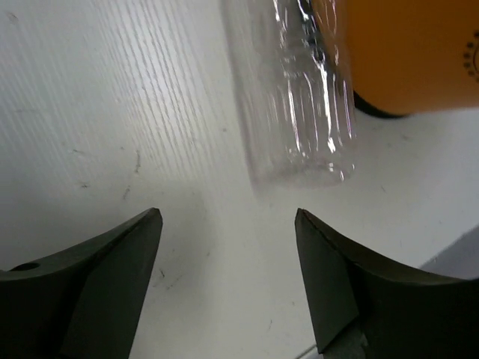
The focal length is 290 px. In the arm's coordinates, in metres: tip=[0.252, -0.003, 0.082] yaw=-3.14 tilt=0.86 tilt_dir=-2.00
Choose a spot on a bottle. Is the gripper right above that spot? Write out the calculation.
Bottle: pixel (288, 54)
Spot straight below the gripper: (187, 195)
Error right in the image ≈ 0.082 m
Error up in the image ≈ 0.110 m
Image right, in the arm's axes = (cos(yaw), sin(yaw)) = (cos(-3.14), sin(-3.14)) = (-1.000, -0.002)
Image up, in the arm's axes = (-sin(yaw), cos(yaw)) = (0.002, -1.000)
Move = error right × image right + error up × image up = 0.082 × (-1.000, -0.002) + 0.110 × (0.002, -1.000) = (-0.082, -0.110) m
New position = tip + move = (0.252, -0.003) + (-0.082, -0.110) = (0.170, -0.113) m
Length of the move = √((-0.082)² + (-0.110)²) = 0.137 m
Lined up (within 0.02 m)? 0.137 ≥ 0.02, so no
